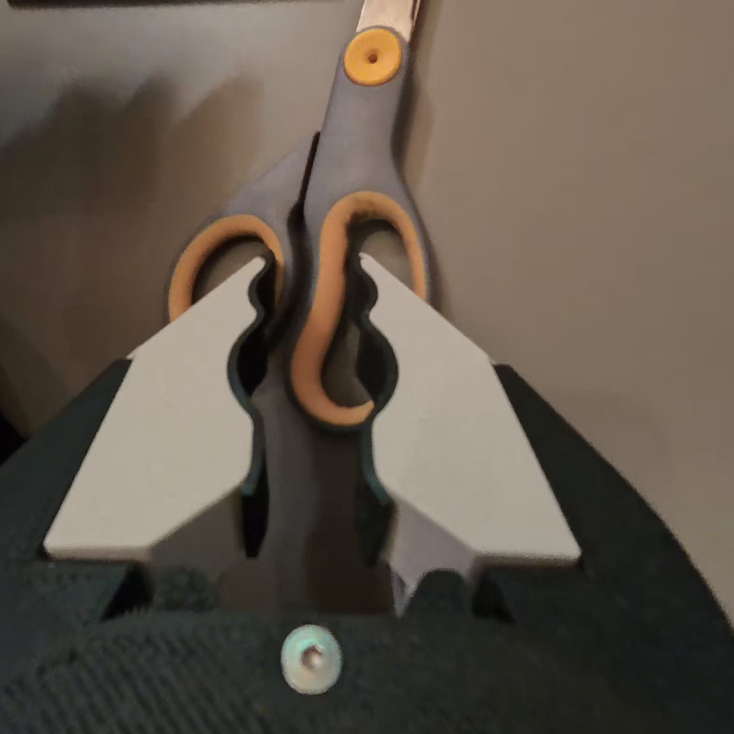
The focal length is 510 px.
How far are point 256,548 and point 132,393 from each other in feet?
0.106

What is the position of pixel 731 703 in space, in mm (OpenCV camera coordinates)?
(35, 32, 59)

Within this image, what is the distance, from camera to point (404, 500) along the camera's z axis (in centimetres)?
7.3

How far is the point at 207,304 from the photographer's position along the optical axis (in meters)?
0.106

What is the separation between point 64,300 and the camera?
0.169m

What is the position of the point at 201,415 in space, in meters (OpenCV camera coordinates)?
(-0.027, 0.007, 0.081)

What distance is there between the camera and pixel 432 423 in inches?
3.32

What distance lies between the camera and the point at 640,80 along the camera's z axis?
14.6 cm

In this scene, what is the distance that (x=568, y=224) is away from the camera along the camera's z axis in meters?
0.151

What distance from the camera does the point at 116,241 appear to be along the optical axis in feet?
0.542

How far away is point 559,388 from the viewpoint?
0.155 meters

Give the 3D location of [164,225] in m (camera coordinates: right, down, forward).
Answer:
(-0.069, -0.048, 0.163)

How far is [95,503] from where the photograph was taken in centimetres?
6.8
